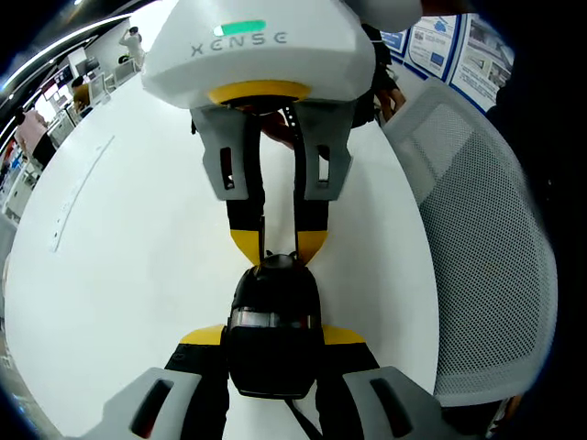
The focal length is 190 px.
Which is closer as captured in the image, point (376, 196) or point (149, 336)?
point (149, 336)

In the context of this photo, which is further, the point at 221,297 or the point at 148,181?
the point at 148,181

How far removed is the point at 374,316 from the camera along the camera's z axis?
15.1 centimetres

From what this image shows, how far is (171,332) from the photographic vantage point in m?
0.14

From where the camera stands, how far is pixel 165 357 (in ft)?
0.42

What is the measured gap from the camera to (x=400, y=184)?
0.22 m

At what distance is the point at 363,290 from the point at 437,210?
0.585 feet

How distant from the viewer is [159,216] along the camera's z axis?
7.62 inches

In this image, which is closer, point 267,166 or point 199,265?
point 199,265

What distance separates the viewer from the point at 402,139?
27.0 cm

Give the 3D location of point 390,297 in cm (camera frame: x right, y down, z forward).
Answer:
(10.5, 6.3, 15.9)

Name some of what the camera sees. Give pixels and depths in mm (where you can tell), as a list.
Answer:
- mesh chair [477, 276]
- case [273, 323]: 76 mm

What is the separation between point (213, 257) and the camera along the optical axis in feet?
0.57

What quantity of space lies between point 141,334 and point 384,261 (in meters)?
0.26

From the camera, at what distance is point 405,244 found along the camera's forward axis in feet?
0.60

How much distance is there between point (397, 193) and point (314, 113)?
0.612 feet

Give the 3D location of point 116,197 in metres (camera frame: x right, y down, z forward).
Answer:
(-0.243, -0.051, 0.208)

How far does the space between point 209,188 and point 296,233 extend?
0.13m
